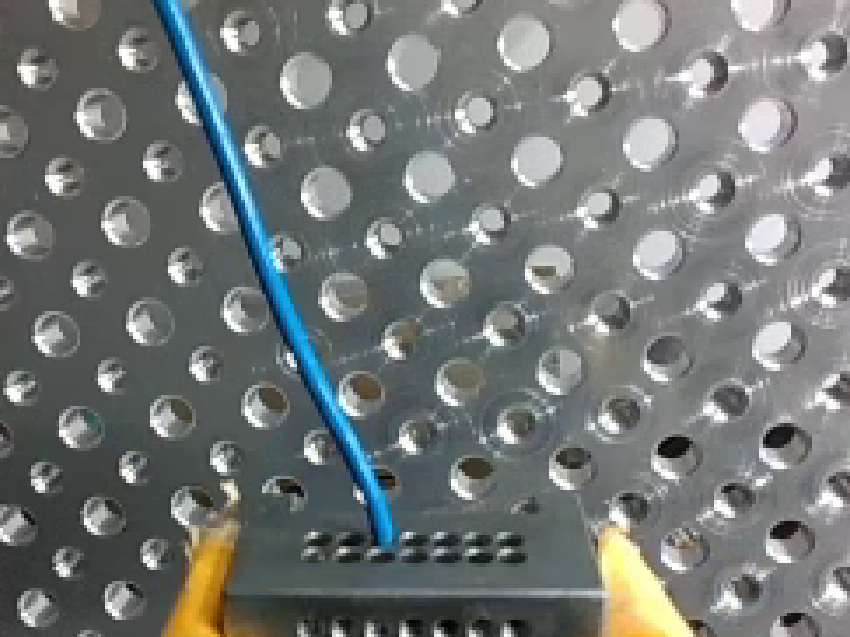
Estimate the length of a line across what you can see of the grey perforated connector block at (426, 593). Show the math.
Actual span: about 4.0 cm
Endpoints: (229, 593), (599, 593)
Apparent span = 599 - 229 = 370 px
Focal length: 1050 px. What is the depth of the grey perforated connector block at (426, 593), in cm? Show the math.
Depth = focal length * actual span / apparent span = 1050 * 4.0 / 370 = 11.4 cm
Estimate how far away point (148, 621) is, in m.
0.233
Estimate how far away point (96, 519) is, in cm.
22.8
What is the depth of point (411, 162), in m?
0.196
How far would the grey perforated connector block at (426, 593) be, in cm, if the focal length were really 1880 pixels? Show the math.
Depth = focal length * actual span / apparent span = 1880 * 4.0 / 370 = 20.3 cm
